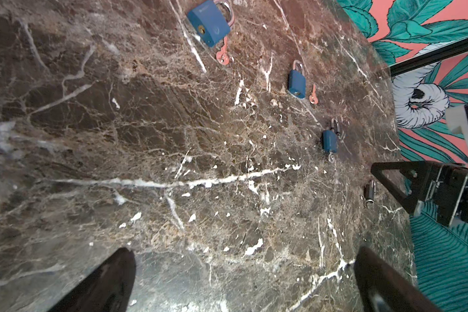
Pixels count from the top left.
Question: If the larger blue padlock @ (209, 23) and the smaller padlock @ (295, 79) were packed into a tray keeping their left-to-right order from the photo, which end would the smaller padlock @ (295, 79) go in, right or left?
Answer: Right

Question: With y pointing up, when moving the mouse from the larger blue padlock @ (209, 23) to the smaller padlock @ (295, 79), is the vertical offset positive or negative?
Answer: Negative

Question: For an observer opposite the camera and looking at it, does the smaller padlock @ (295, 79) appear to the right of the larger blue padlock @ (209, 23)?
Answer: No

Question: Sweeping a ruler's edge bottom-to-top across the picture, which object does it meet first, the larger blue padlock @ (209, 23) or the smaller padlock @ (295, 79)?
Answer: The smaller padlock

